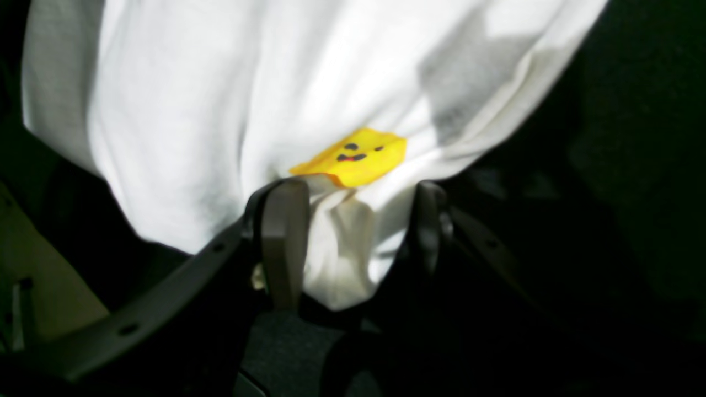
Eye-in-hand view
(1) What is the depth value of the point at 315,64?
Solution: The camera is 9.7 centimetres from the point at 315,64.
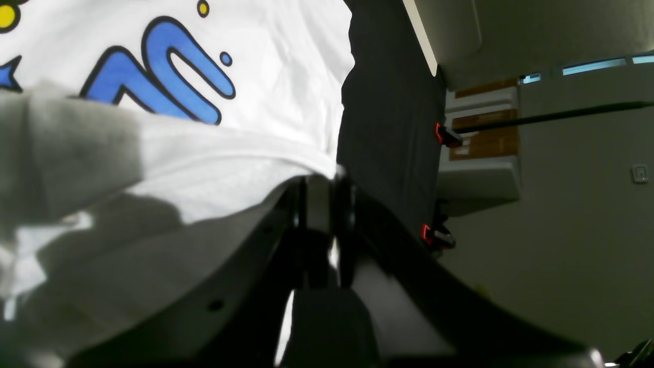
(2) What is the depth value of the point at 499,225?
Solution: The camera is 197.5 centimetres from the point at 499,225.
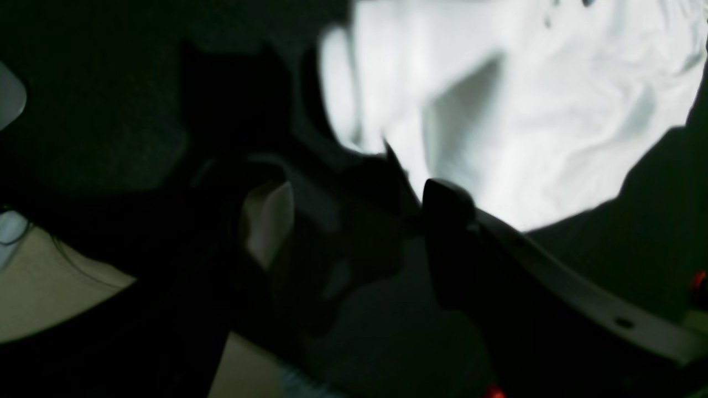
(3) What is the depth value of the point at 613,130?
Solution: The camera is 25.2 centimetres from the point at 613,130.
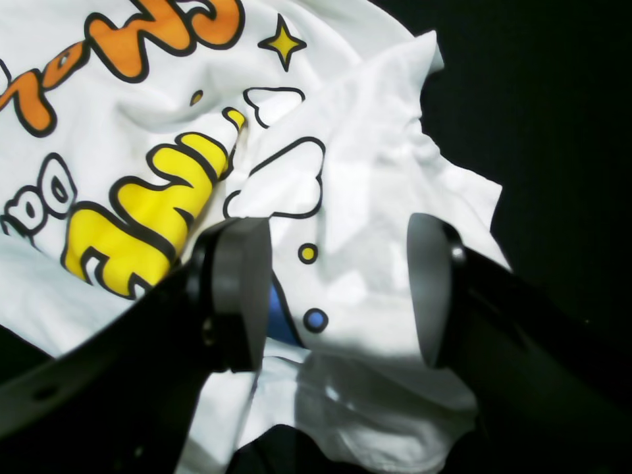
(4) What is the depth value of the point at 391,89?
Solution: The camera is 19.5 centimetres from the point at 391,89.
